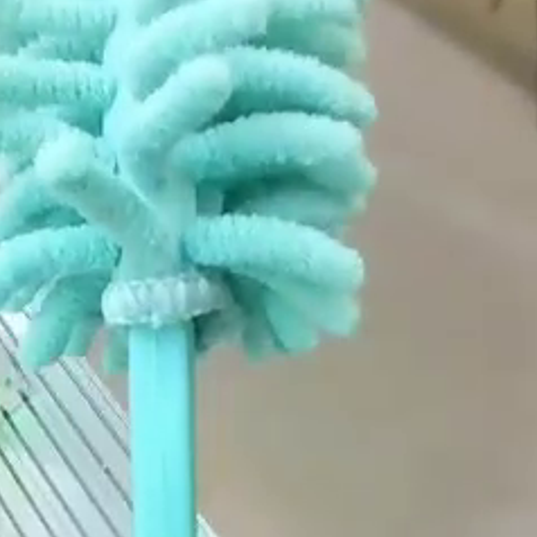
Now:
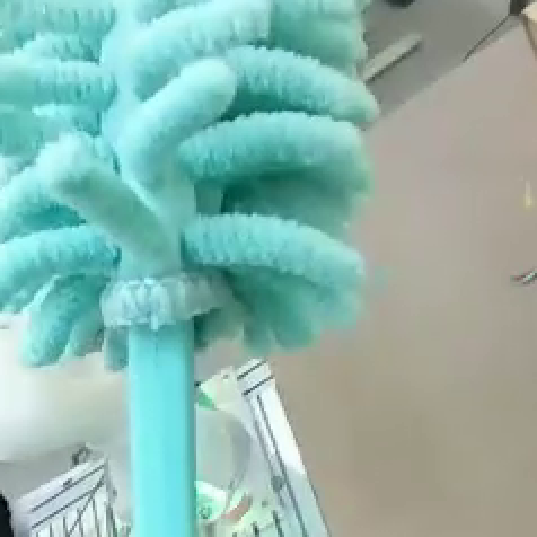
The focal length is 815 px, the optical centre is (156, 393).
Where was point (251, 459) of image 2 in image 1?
out of view
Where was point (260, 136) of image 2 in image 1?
moved
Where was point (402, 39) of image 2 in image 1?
out of view
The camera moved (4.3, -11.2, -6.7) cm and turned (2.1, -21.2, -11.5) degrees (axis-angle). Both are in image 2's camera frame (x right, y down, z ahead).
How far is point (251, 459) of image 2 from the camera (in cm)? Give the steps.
Same point in image 1: out of view, so can't triangulate
Depth by eye ≈ 102.4 cm
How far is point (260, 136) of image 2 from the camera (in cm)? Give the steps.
Same point in image 1: it moved, so can't triangulate
Depth by eye ≈ 11.5 cm
